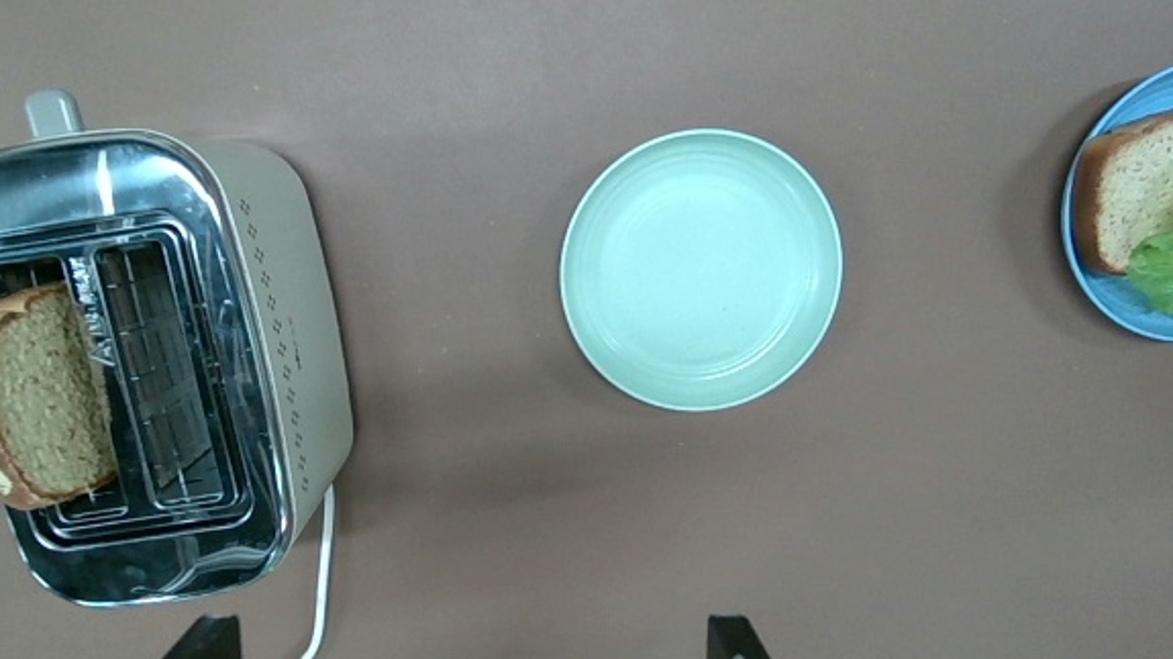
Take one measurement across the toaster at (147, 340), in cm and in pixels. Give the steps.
True size ≈ 24.5 cm
Opposite edges: (95, 130), (210, 592)
Size in pixels = √((210 − 95)² + (592 − 130)²) = 476 px
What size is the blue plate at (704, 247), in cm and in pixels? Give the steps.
True size ≈ 19.8 cm
Opposite edges: (562, 270), (841, 270)
Size in pixels = 841 − 562 = 279 px
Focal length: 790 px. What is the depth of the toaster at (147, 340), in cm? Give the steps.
Distance from the camera = focal length × true size ÷ size in pixels = 790 × 24.5 ÷ 476 = 40.7 cm
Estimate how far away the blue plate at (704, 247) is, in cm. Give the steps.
Distance from the camera = focal length × true size ÷ size in pixels = 790 × 19.8 ÷ 279 = 56.1 cm
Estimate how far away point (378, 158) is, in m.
0.559
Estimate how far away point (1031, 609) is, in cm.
63.0
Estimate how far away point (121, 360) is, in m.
0.402
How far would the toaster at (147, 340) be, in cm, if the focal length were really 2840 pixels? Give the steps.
Distance from the camera = focal length × true size ÷ size in pixels = 2840 × 24.5 ÷ 476 = 146.2 cm
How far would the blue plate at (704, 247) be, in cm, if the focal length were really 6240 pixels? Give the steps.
Distance from the camera = focal length × true size ÷ size in pixels = 6240 × 19.8 ÷ 279 = 442.8 cm
